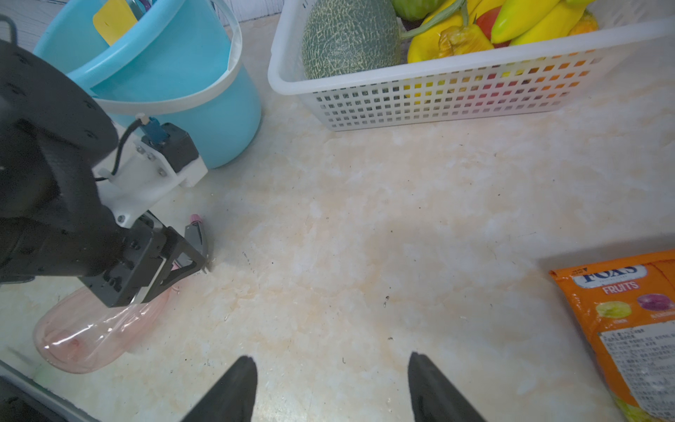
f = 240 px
The Euclidean distance from the gripper fingertips to the basket located at (528, 78) is 271 millimetres.
